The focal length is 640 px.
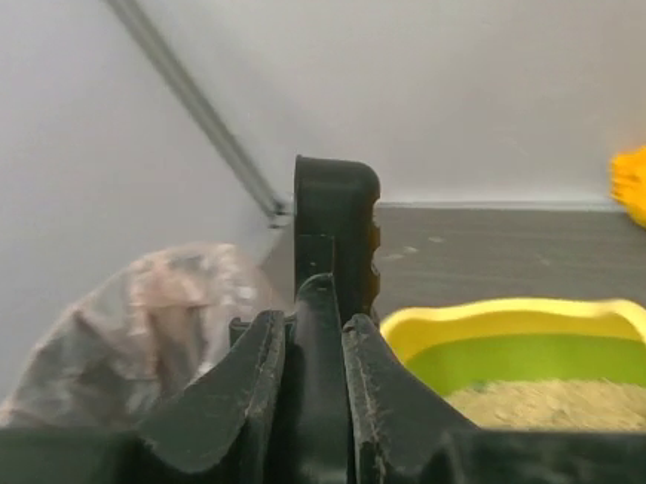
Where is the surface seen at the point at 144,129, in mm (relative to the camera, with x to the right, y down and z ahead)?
(-256, -161, 926)

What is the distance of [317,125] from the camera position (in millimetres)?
899

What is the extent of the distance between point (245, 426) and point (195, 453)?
1.2 cm

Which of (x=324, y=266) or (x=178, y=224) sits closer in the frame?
(x=324, y=266)

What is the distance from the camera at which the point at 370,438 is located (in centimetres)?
7.7

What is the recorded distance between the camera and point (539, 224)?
2.433 feet

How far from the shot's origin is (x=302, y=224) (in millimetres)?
192

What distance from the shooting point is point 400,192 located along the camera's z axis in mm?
917

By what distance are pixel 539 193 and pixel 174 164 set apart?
524mm

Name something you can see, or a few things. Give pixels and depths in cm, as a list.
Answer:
- black slotted scoop (336,223): 19.2 cm
- translucent bag (134,339): 56.2 cm
- yellow litter box (593,316): 45.2 cm

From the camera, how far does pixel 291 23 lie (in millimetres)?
777

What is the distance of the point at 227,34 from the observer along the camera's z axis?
85.0 cm

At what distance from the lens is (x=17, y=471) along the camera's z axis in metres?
0.033

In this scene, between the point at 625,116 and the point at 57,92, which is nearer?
the point at 625,116

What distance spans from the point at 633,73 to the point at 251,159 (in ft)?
1.977

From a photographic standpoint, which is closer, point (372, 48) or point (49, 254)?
point (372, 48)

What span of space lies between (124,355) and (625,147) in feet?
1.789

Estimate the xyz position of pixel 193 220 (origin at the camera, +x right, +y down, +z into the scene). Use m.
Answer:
(-0.200, -0.033, 0.995)
